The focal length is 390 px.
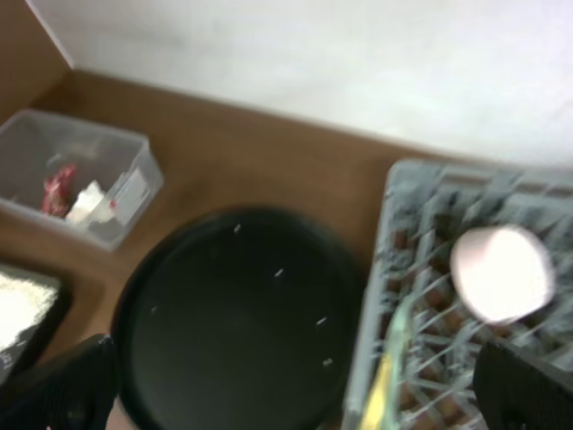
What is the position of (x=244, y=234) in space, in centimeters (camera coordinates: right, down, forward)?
(-6.8, 3.2, 63.0)

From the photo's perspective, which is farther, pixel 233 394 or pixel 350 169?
pixel 350 169

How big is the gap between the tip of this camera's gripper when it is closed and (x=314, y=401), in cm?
42.9

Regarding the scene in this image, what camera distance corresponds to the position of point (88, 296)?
0.61 m

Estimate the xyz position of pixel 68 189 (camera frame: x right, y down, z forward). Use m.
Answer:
(-0.407, -0.048, 0.732)

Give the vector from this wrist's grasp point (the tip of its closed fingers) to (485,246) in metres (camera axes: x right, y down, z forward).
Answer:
(0.229, 0.002, 0.349)

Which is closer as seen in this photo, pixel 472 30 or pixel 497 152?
pixel 472 30

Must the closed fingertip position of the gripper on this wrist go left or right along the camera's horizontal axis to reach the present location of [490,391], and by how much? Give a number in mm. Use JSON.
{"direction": "right", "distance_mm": 45}

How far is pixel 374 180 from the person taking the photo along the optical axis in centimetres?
66.0

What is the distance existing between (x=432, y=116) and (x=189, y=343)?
0.51 m

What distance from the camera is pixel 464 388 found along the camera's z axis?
0.45 metres

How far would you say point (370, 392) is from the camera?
0.46 metres

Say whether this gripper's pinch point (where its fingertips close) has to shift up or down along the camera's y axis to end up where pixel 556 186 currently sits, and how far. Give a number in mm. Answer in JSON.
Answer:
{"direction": "up", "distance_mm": 71}

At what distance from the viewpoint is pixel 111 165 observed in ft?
2.52

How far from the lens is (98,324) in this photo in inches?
22.95

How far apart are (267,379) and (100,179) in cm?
50.3

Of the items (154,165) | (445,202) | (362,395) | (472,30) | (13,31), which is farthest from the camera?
(13,31)

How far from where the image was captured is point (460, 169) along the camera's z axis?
1.728ft

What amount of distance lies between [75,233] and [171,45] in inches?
15.98

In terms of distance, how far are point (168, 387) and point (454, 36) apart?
1.961 ft

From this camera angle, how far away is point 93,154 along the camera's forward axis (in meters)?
0.77

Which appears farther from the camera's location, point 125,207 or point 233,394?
point 125,207

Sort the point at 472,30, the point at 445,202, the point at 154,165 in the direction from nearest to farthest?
1. the point at 472,30
2. the point at 445,202
3. the point at 154,165

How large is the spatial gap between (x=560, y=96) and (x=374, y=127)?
0.28m

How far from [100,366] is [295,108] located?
2.323 feet

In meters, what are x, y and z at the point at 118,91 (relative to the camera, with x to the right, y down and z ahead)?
(-0.394, -0.291, 0.917)

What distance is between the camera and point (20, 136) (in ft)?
2.46
